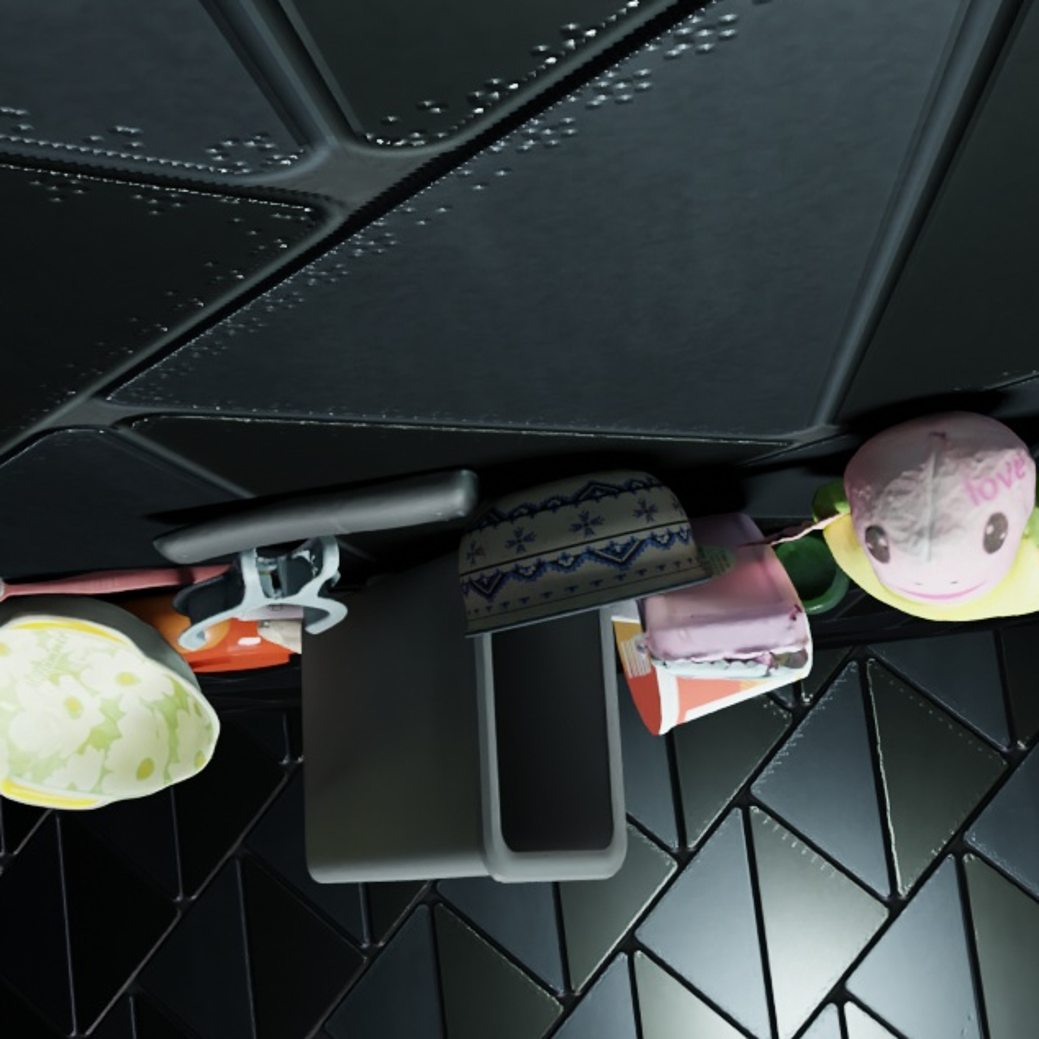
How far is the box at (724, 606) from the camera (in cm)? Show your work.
Edge pixels: (636, 604), (802, 604)
Real size ~ 8.7 cm
Size in the image = 802 - 636 = 166 px
Focal length ~ 1500 px
Distance from the camera = focal length * real size / size in the image = 1500 * 8.7 / 166 = 78.6 cm
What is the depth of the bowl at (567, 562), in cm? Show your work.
Edge pixels: (458, 575), (688, 516)
Real size ~ 10.9 cm
Size in the image = sqrt((688 - 458)**2 + (575 - 516)**2) = 237 px
Distance from the camera = focal length * real size / size in the image = 1500 * 10.9 / 237 = 69.0 cm
